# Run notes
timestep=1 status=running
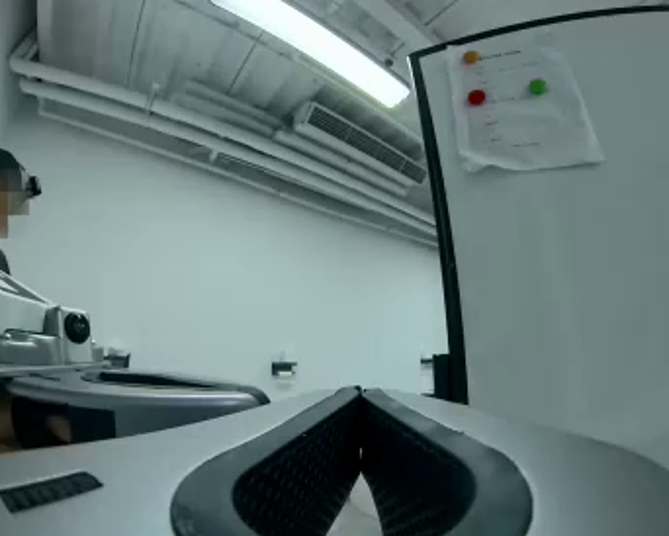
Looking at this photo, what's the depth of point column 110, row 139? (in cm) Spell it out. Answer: One hundred eighty-two centimetres.
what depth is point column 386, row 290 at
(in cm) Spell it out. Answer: Three hundred five centimetres.
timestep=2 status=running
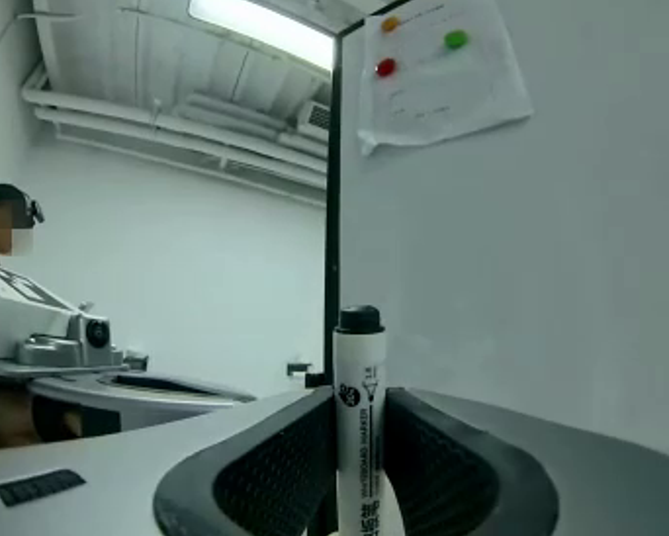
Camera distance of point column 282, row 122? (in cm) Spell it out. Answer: Two hundred fourteen centimetres.
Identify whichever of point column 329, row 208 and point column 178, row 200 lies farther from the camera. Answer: Point column 178, row 200.
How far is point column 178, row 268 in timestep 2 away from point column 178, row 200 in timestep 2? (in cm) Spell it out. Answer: Fifty-four centimetres.
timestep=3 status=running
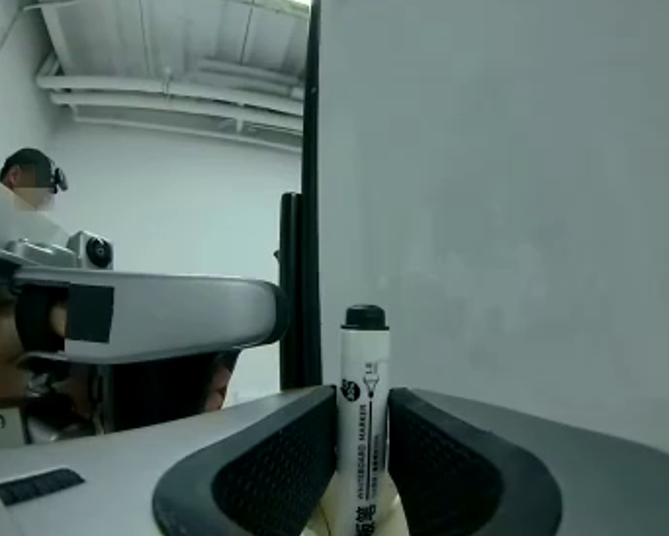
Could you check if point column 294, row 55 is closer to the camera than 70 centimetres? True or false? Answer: False.
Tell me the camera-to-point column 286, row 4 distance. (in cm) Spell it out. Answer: One hundred forty-one centimetres.
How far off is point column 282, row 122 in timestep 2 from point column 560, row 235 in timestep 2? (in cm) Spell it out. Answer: Two hundred thirty-two centimetres.
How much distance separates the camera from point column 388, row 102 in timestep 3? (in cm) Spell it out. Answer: Twenty-one centimetres.
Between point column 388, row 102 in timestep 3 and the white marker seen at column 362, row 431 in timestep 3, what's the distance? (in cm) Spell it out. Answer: Twenty-two centimetres.
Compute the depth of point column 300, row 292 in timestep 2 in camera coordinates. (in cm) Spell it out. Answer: Two hundred forty-five centimetres.
